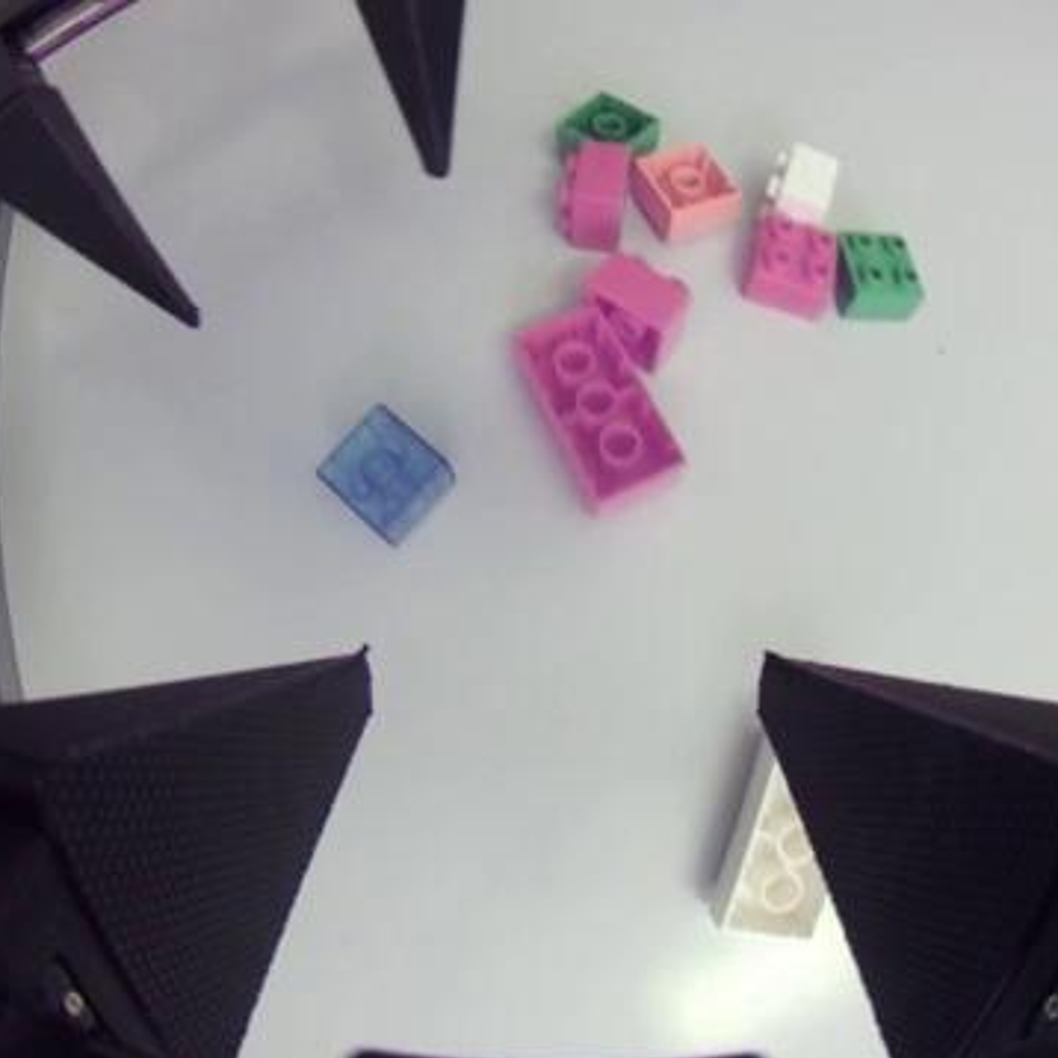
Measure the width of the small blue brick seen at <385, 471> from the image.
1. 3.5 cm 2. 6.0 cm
1
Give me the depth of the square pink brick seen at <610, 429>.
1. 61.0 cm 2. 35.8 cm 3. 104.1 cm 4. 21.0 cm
4
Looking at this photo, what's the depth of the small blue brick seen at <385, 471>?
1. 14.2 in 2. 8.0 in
2
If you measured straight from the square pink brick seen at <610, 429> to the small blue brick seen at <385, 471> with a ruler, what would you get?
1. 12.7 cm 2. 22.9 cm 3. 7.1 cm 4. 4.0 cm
3
